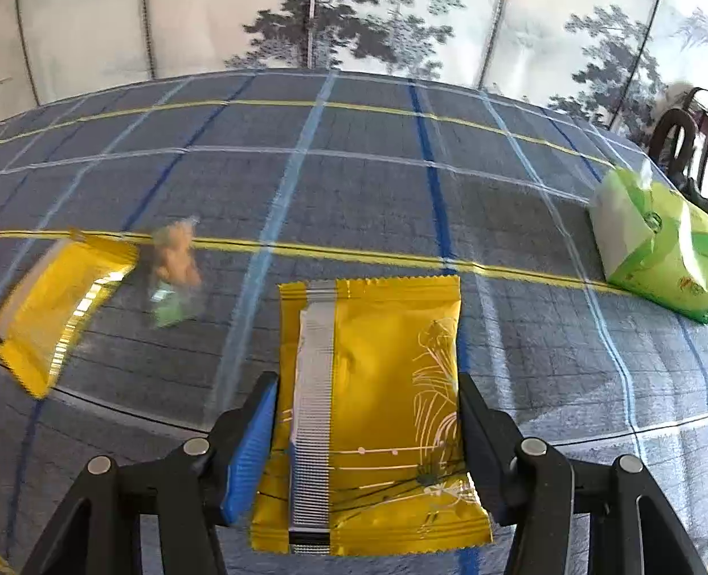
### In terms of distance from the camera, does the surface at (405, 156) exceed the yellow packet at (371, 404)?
yes

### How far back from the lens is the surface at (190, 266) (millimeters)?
The depth is 170 mm.

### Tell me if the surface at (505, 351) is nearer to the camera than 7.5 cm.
no

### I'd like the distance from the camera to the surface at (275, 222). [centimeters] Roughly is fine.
21 cm or so.

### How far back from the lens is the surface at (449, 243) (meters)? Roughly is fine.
Close to 0.21 m.

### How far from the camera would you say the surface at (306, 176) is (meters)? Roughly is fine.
The camera is 0.24 m from the surface at (306, 176).

